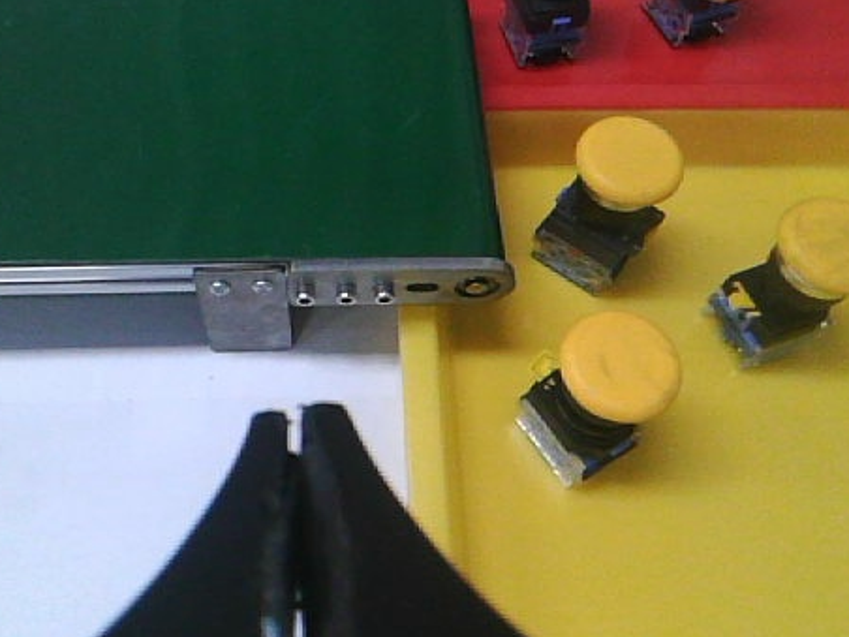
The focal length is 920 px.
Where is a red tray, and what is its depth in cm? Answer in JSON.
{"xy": [818, 29], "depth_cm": 46.4}
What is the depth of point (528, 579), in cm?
33.6
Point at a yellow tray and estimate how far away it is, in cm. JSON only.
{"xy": [725, 564], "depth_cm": 33.7}
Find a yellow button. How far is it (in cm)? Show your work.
Location: (622, 371)
Edges: (560, 367), (679, 367)
Apparent size = 679 − 560 = 119 px
Real size ≈ 3.7 cm
Distance from the camera = focal length × real size / apparent size = 920 × 3.7 / 119 = 28.6 cm
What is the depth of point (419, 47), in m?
0.374
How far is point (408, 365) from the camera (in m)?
0.349
